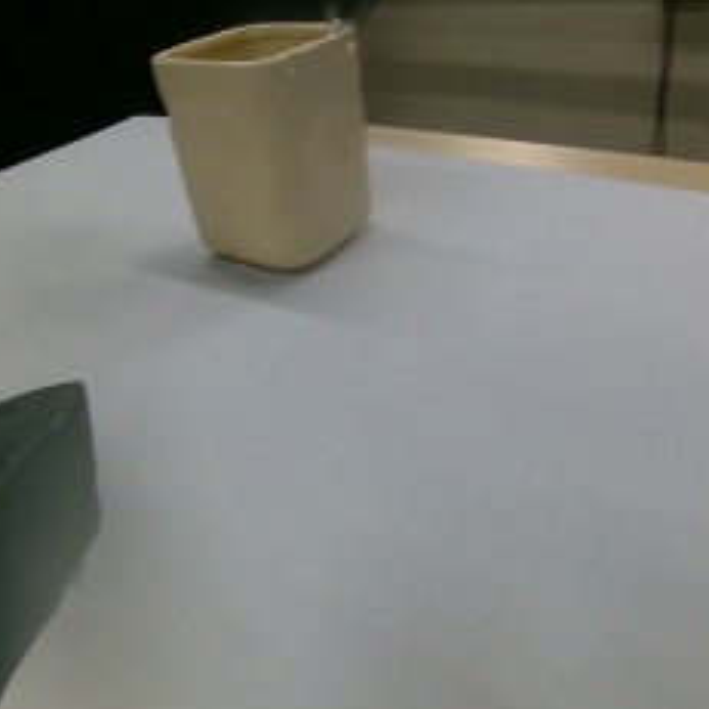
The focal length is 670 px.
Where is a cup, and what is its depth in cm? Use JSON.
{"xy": [259, 84], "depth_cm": 29.3}
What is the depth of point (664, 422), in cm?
23.6
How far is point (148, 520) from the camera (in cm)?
22.7
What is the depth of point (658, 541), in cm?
19.7
